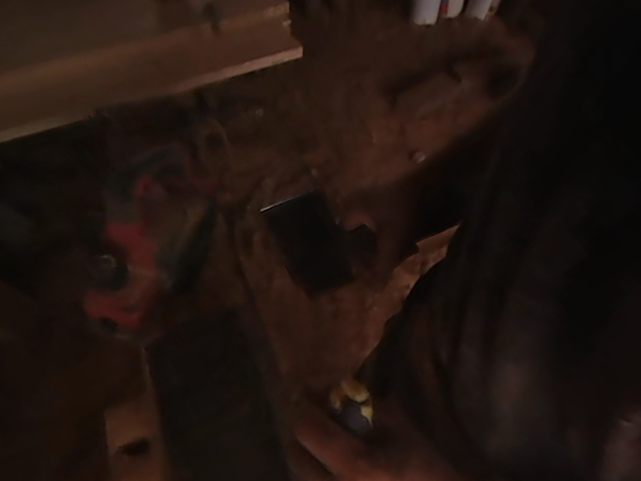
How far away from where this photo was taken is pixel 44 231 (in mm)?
1263

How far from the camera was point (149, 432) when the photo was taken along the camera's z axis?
47.6 cm

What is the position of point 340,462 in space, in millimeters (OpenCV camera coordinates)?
(12, 139, 267)

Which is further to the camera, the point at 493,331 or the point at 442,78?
the point at 442,78

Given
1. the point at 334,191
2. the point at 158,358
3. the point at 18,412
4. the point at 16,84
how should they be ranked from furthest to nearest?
1. the point at 334,191
2. the point at 18,412
3. the point at 16,84
4. the point at 158,358

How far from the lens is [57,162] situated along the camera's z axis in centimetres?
138.6

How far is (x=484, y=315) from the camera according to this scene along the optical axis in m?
0.28

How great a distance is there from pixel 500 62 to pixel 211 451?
81.08 inches

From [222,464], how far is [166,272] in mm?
243

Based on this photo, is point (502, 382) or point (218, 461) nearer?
point (502, 382)

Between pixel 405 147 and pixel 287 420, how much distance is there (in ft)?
4.74

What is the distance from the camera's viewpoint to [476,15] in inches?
86.51

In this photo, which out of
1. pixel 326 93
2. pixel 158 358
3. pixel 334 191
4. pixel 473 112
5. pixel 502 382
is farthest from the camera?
pixel 326 93

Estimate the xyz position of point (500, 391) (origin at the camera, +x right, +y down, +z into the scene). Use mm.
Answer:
(114, 96, 274)

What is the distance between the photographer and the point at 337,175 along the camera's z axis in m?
1.63

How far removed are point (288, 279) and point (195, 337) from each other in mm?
893

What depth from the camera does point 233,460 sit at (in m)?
0.39

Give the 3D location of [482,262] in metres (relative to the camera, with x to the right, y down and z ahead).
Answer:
(0.106, 0.014, 0.283)

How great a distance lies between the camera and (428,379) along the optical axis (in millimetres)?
379

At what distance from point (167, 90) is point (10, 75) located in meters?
0.31

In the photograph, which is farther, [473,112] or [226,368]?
[473,112]

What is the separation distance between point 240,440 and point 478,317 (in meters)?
0.26

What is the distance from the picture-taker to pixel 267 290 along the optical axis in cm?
135.8
